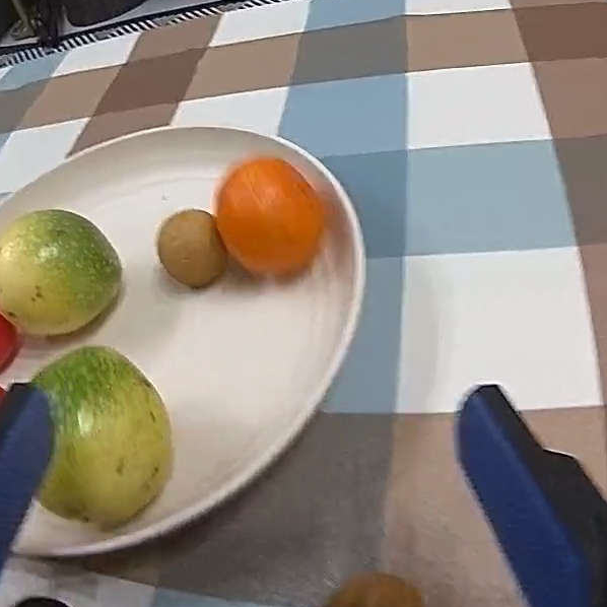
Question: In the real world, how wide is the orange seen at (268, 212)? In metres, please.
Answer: 0.039

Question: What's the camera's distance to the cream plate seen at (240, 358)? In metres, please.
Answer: 0.215

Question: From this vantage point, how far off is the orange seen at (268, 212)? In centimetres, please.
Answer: 21.6

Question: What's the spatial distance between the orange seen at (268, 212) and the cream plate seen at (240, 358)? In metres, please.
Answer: 0.052

